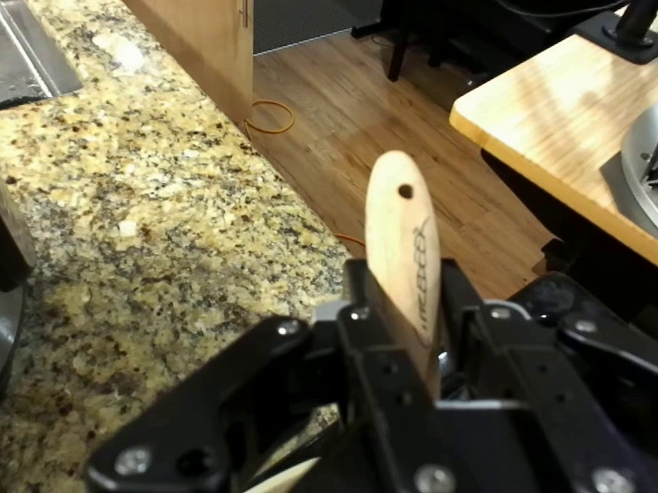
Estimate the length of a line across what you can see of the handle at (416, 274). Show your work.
True size ≈ 1.9 cm
Edge pixels: (375, 277), (440, 273)
Size in pixels = √((440 − 375)² + (277 − 273)²) = 65 px
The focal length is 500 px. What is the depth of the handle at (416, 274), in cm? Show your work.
Distance = focal length × true size / size in pixels = 500 × 1.9 / 65 = 14.6 cm
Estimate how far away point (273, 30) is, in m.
2.16
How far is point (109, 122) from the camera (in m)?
0.44
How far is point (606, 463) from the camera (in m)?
0.07
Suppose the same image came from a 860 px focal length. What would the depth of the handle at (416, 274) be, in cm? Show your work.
Distance = focal length × true size / size in pixels = 860 × 1.9 / 65 = 25.1 cm
